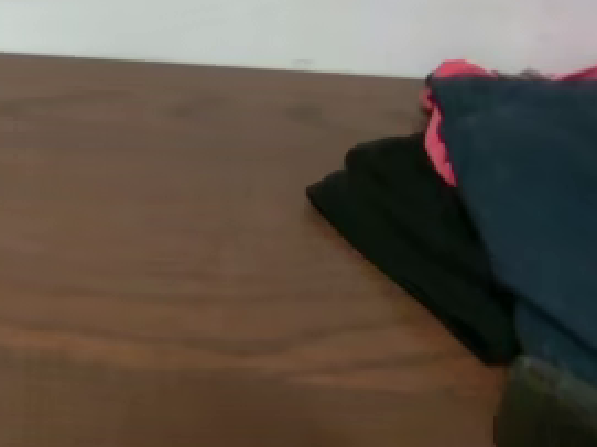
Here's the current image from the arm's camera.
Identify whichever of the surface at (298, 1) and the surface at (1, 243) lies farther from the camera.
surface at (298, 1)

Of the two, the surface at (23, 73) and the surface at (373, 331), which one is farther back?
surface at (23, 73)

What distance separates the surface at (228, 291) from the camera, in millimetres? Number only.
379

